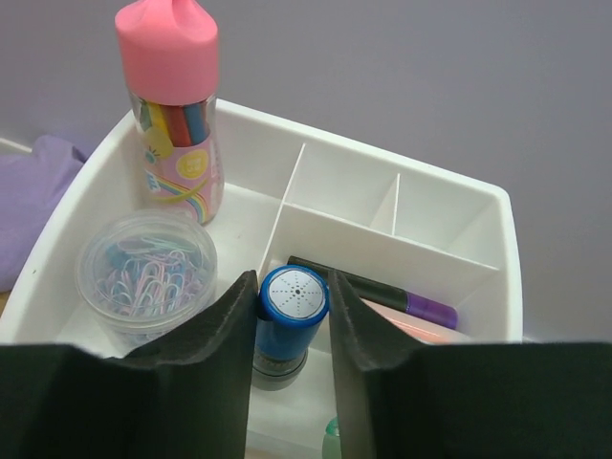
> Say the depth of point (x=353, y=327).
3.5 in
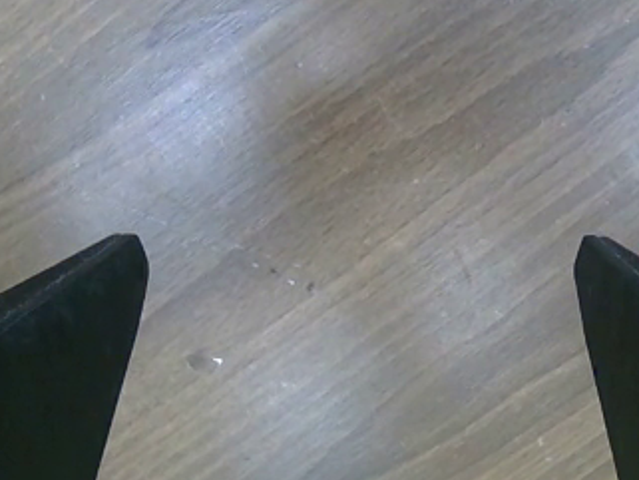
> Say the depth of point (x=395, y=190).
9.6 in
